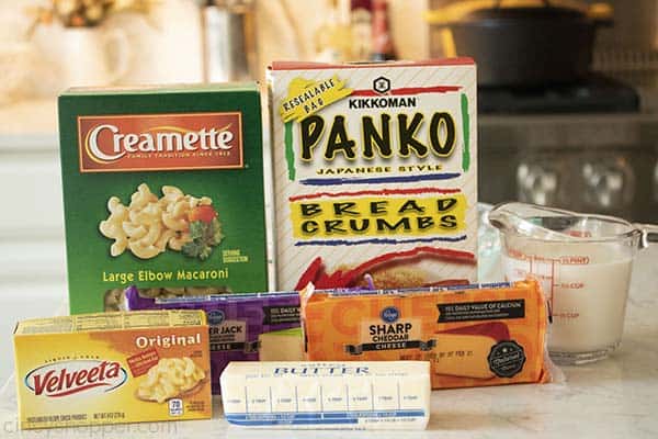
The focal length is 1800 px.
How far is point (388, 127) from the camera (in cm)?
118.8
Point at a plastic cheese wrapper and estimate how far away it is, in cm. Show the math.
Pixel: (434, 330)
Edges: (303, 322), (544, 337)
Size in pixels = sqrt((544 - 303)^2 + (337 - 322)^2) = 241 px
True size ≈ 15.3 cm
Distance = focal length * true size / size in pixels = 1800 * 15.3 / 241 = 114.3 cm
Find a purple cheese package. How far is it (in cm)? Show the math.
Pixel: (239, 324)
Edges: (125, 302), (301, 337)
Size in pixels = sqrt((301 - 125)^2 + (337 - 302)^2) = 179 px
True size ≈ 11.4 cm
Distance = focal length * true size / size in pixels = 1800 * 11.4 / 179 = 114.6 cm
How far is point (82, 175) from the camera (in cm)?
117.7
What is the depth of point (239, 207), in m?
1.19
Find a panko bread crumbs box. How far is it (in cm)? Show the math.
Pixel: (375, 172)
Edges: (371, 65), (377, 286)
Size in pixels = sqrt((377 - 371)^2 + (286 - 65)^2) = 221 px
True size ≈ 14.7 cm
Distance = focal length * true size / size in pixels = 1800 * 14.7 / 221 = 119.7 cm
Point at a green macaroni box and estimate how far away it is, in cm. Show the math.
Pixel: (162, 191)
Edges: (121, 307), (189, 86)
Size in pixels = sqrt((189 - 121)^2 + (307 - 86)^2) = 231 px
True size ≈ 15.2 cm
Distance = focal length * true size / size in pixels = 1800 * 15.2 / 231 = 118.4 cm
